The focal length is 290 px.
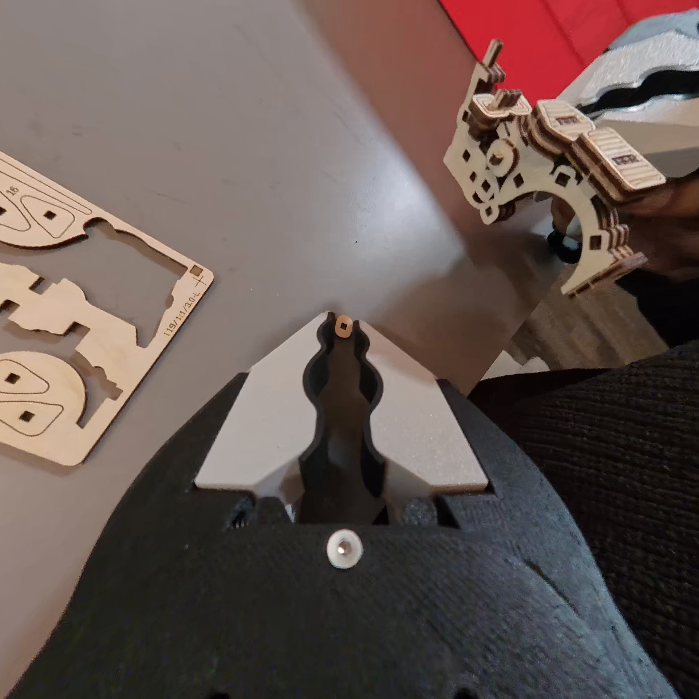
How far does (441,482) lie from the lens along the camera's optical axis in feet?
0.21

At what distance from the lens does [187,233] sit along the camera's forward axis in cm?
13.7

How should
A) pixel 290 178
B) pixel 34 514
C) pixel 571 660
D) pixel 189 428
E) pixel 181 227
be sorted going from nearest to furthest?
pixel 571 660, pixel 189 428, pixel 34 514, pixel 181 227, pixel 290 178

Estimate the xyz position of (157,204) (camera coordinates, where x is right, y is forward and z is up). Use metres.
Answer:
(-0.088, 0.134, 0.067)

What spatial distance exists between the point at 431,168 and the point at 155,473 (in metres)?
0.23

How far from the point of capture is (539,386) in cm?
20.0

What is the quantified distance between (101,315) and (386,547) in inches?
5.20

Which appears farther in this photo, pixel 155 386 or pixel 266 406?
pixel 155 386

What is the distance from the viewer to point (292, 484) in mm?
68

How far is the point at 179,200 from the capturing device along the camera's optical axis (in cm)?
13.8

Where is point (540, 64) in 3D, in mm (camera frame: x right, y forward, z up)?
(142, 218, 212)

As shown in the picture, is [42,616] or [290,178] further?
[290,178]

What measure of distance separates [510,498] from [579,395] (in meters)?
0.14

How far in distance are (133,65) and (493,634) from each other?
9.45 inches

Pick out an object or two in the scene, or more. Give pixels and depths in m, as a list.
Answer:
- grey table (264, 151): 0.160 m
- punched-out wooden sheet (87, 310): 0.115 m
- part-built wooden model (548, 166): 0.093 m

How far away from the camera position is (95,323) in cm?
11.5

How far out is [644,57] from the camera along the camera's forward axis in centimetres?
11.7

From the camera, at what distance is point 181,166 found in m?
0.14
